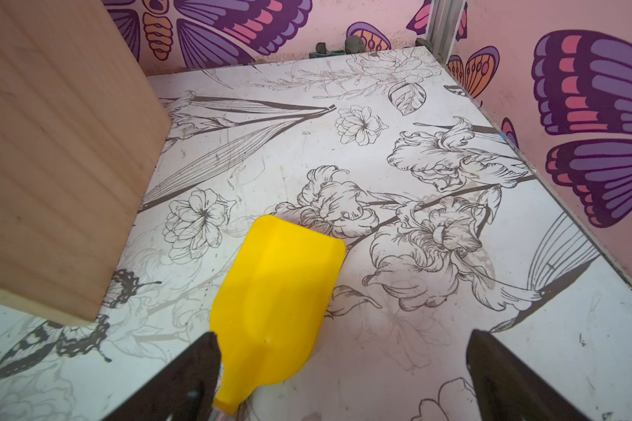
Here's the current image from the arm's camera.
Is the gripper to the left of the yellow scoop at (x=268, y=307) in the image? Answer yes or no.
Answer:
no
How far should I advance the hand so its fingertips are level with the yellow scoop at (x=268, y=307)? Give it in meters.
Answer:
0.054 meters
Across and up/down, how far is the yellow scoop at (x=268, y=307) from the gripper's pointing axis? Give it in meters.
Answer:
0.049 meters left / 0.040 meters down
